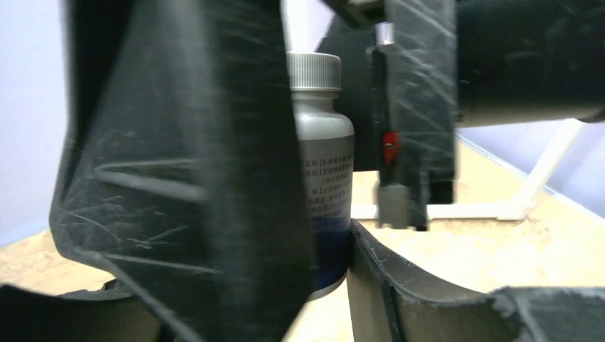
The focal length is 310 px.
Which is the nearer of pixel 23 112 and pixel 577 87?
pixel 577 87

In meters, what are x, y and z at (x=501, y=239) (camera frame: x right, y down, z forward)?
(0.333, 0.115, 0.523)

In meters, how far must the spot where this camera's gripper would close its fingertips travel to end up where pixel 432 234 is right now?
0.457

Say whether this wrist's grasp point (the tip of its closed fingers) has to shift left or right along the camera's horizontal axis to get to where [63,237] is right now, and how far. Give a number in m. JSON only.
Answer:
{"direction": "left", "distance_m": 0.049}

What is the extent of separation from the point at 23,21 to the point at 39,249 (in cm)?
37.5

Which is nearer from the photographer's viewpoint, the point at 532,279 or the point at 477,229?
the point at 532,279

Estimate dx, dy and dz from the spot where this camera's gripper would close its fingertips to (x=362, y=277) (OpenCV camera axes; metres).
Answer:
(0.025, 0.009, -0.050)

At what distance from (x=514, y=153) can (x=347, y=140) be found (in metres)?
0.731

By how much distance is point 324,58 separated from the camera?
0.326ft

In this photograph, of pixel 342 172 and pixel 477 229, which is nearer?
pixel 342 172

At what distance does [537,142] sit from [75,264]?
905 millimetres

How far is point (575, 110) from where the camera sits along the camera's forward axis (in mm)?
74

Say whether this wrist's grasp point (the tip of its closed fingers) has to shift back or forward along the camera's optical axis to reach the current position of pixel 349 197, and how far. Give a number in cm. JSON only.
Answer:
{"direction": "back", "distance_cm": 3.2}

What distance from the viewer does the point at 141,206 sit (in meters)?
0.061

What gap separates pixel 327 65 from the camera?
10.1cm

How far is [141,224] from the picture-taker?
6.1 cm

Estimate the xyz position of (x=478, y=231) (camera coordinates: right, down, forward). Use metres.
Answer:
(0.301, 0.104, 0.535)

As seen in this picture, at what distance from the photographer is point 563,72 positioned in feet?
0.219

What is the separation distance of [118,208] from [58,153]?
618 mm

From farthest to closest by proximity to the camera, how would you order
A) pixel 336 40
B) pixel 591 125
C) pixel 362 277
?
pixel 591 125, pixel 336 40, pixel 362 277

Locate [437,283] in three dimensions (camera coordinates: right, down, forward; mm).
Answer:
(32, 27, 75)

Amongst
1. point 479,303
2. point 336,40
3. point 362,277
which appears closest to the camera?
point 479,303

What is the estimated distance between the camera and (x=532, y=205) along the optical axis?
51.6cm

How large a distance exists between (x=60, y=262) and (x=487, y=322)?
669 mm

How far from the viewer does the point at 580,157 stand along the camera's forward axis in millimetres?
577

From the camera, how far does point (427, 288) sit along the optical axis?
0.229ft
